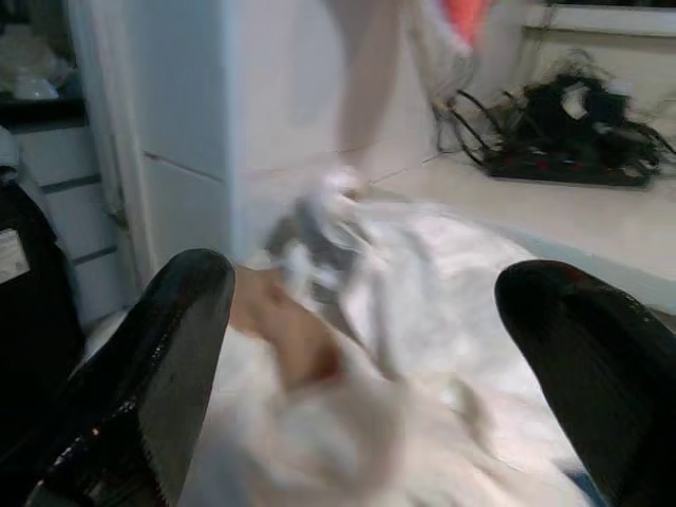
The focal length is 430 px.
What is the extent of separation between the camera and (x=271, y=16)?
0.319 metres

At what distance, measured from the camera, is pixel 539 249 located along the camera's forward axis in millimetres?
441

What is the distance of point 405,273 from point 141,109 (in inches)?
10.97

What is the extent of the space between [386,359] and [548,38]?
847mm

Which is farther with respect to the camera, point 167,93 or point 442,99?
point 442,99

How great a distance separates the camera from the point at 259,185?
1.233 feet

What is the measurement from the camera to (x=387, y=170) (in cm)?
54.8

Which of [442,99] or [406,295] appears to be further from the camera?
[442,99]

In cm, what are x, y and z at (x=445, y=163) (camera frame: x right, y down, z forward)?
(16.7, -13.0, 65.1)

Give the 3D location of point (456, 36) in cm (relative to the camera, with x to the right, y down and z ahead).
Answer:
(8.2, -14.3, 28.7)

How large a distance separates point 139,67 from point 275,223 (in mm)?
174

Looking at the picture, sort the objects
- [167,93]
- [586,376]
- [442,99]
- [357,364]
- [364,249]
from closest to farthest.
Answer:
[586,376] < [357,364] < [364,249] < [167,93] < [442,99]

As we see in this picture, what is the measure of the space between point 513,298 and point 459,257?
0.195m

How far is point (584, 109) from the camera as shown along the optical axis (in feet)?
2.173

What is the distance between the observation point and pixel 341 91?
0.417 metres

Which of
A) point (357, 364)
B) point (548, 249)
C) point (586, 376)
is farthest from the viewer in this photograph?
point (548, 249)

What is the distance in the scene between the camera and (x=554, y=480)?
184 millimetres

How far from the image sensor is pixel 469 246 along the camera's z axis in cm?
29.0

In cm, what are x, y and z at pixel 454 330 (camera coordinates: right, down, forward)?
(6.6, 4.5, 23.7)

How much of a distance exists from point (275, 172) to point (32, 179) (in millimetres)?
280

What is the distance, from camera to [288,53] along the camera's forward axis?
0.346 meters

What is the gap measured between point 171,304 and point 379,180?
0.487 metres

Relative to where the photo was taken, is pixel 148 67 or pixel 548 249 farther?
pixel 548 249
